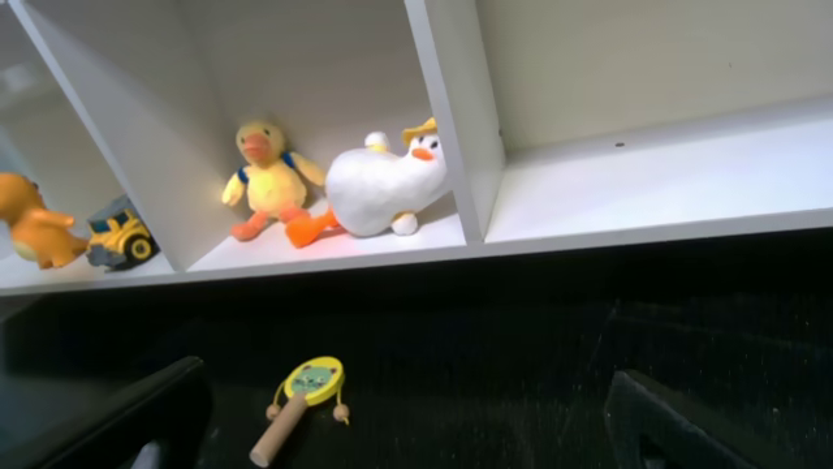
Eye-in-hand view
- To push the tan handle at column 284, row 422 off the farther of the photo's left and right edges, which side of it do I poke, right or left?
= left
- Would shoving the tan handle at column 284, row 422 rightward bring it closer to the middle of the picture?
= yes
